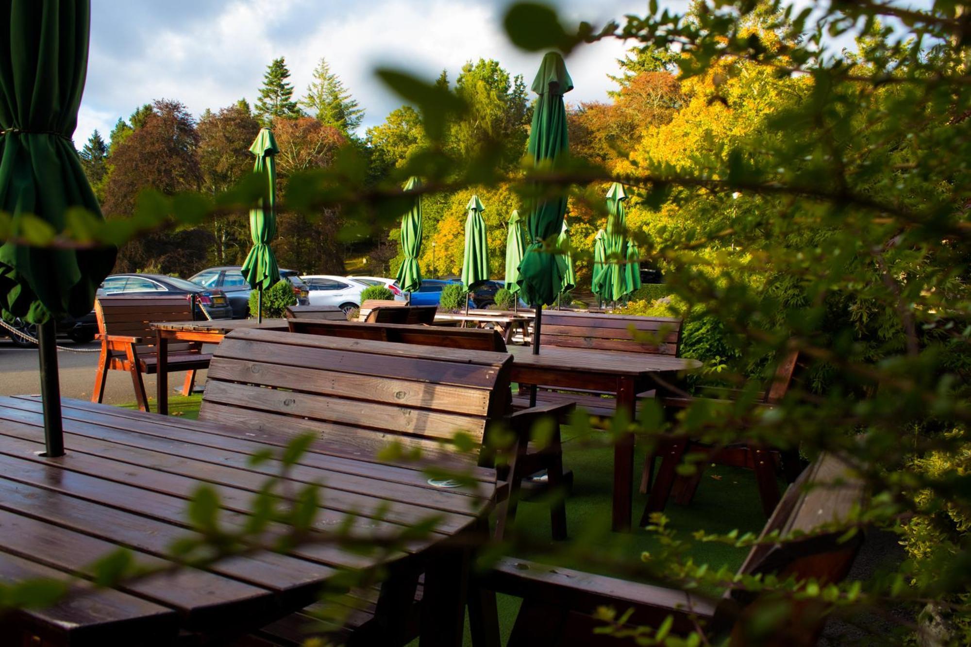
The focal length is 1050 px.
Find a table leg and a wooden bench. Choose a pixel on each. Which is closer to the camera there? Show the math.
Table leg: at (623, 459), depth ≈ 489.9 cm
Wooden bench: at (379, 401), depth ≈ 376.9 cm
Compare the depths: 376.9 < 489.9
Closer: wooden bench
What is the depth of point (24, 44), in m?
3.127
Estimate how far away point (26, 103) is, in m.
3.146
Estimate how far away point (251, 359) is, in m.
4.053
